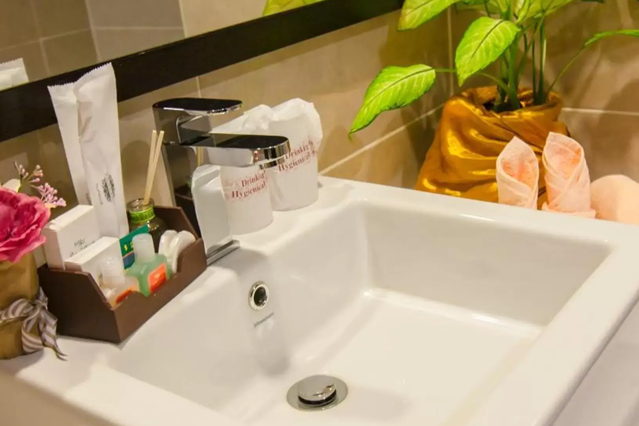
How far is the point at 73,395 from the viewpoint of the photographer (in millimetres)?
634

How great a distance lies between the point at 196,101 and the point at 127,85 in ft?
0.24

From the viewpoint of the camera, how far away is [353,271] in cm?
100

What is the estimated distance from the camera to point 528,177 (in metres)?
1.09

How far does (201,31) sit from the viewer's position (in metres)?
0.95

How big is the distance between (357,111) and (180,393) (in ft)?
1.83

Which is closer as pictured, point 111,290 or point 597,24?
point 111,290

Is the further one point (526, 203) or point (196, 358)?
point (526, 203)

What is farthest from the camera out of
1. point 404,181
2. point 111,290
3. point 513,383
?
point 404,181

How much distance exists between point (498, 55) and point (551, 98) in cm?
24

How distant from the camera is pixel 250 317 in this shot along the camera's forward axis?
2.81 feet

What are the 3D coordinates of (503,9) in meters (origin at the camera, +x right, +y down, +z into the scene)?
(0.27, -0.30, 1.13)

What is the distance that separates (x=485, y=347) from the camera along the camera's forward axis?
34.8 inches

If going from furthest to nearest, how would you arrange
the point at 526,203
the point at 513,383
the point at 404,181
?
the point at 404,181
the point at 526,203
the point at 513,383

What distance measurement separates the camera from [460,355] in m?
0.87

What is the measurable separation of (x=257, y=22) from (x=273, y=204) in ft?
0.76

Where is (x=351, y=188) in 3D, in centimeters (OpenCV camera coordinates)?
(4, -3, 102)

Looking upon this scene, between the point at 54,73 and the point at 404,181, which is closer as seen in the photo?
the point at 54,73

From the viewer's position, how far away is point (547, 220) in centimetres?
87

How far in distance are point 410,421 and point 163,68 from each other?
1.52 feet

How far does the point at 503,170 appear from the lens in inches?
42.6

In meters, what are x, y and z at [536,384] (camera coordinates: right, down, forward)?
(0.17, 0.13, 0.58)

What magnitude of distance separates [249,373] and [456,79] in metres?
0.73
